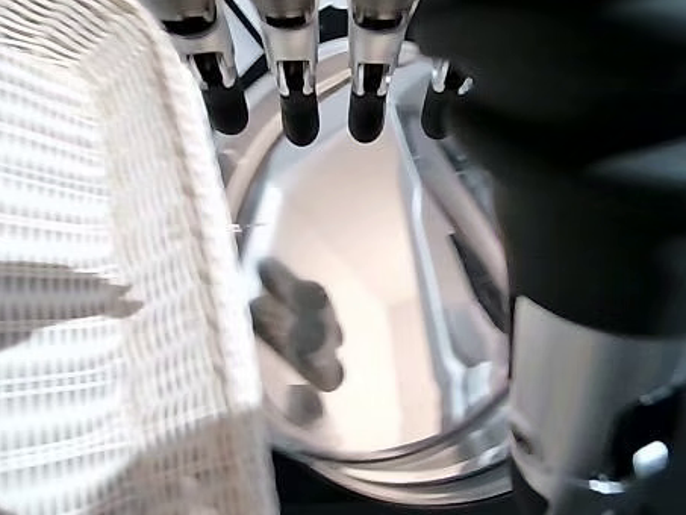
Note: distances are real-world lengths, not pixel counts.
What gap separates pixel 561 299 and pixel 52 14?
30.5 centimetres

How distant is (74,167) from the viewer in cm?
26.7

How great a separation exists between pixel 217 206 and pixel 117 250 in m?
0.068

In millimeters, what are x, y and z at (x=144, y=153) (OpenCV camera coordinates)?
(-118, -61, 274)

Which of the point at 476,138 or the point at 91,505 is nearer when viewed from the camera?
the point at 476,138

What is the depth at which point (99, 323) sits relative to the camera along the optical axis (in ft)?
0.826

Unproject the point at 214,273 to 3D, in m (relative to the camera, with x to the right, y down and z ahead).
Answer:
(-0.068, 0.008, 0.246)

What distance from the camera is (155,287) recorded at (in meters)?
0.257

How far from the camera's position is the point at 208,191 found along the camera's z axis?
10.17 inches

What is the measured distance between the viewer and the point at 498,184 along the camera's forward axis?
6.5cm

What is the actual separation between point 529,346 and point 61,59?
312mm

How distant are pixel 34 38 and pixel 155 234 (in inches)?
5.16

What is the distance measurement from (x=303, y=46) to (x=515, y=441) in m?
0.110

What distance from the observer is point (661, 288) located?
0.060m

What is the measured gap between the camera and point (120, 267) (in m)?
0.268

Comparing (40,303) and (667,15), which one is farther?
(40,303)

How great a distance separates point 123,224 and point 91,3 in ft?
0.413

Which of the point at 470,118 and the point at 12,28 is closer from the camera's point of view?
the point at 470,118

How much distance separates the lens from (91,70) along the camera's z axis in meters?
0.287

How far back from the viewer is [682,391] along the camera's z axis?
0.237ft

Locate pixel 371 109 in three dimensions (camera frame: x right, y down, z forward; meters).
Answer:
(0.010, -0.051, 0.165)
